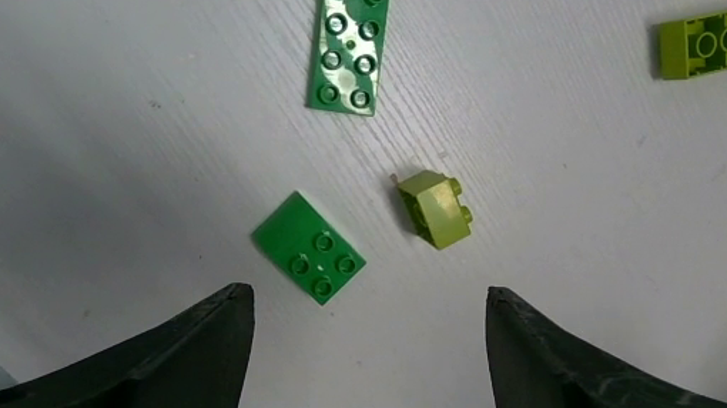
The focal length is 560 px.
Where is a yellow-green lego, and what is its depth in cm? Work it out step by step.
Location: (436, 206)
Endpoints: (422, 172), (455, 243)
Size in the image = √((455 − 422)² + (243 − 172)²) = 78 px
Physical size ≈ 4.0 cm
Distance = focal length × physical size ÷ size in the image = 560 × 4.0 ÷ 78 = 28.7 cm
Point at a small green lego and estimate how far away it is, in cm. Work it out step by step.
Location: (310, 248)
Endpoints: (273, 213), (343, 286)
Size in the image = √((343 − 273)² + (286 − 213)²) = 101 px
Physical size ≈ 5.0 cm
Distance = focal length × physical size ÷ size in the image = 560 × 5.0 ÷ 101 = 27.7 cm
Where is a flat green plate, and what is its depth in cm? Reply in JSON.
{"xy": [351, 39], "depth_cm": 26.3}
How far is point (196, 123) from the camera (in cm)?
26.1
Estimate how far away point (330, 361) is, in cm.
30.8
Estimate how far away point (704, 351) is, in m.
0.383
